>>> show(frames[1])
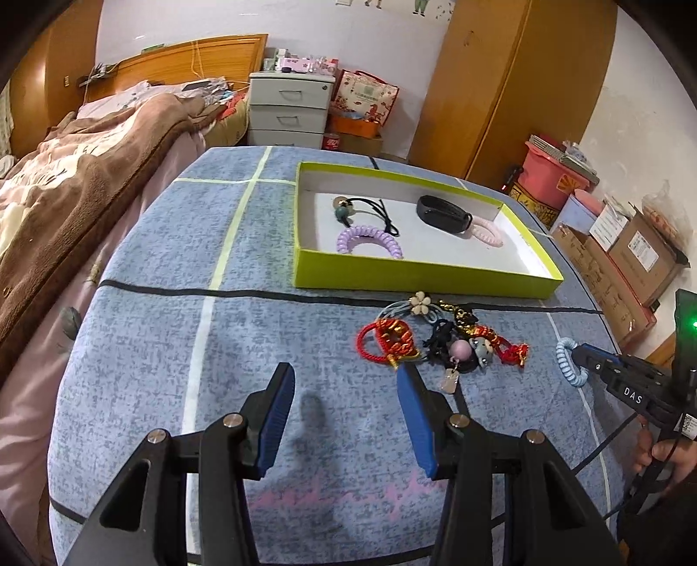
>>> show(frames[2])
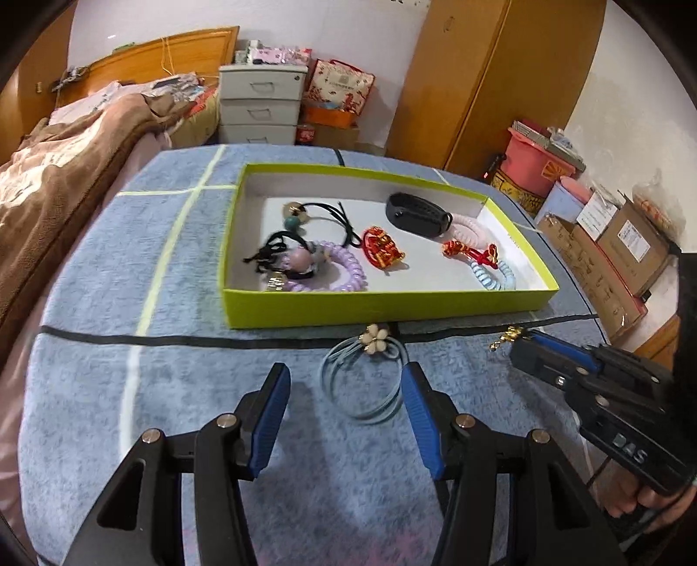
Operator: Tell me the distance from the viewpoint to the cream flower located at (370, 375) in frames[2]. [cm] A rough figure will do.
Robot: About 14 cm
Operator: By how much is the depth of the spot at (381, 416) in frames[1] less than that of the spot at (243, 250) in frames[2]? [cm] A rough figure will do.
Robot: 4 cm
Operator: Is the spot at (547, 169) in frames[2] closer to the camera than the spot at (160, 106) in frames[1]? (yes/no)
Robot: No
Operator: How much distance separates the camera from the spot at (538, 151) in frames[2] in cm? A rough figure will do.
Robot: About 69 cm
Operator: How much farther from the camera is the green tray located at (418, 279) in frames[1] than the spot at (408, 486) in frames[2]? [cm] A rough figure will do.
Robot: 8 cm
